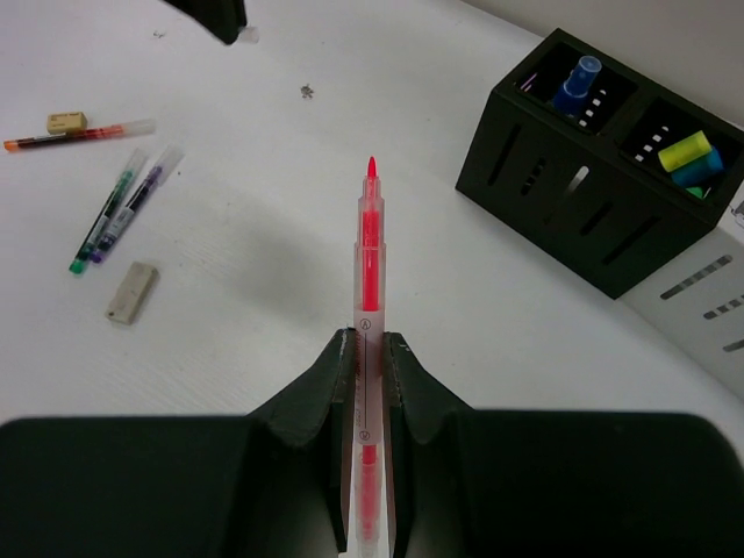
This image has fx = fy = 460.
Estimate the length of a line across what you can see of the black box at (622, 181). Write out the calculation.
True size ≈ 18.5 cm
Edge pixels: (487, 102), (708, 232)
Size in the image = √((708 - 487)² + (232 - 102)²) = 256 px
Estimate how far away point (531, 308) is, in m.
0.416
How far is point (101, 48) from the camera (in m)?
0.521
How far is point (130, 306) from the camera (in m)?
0.381
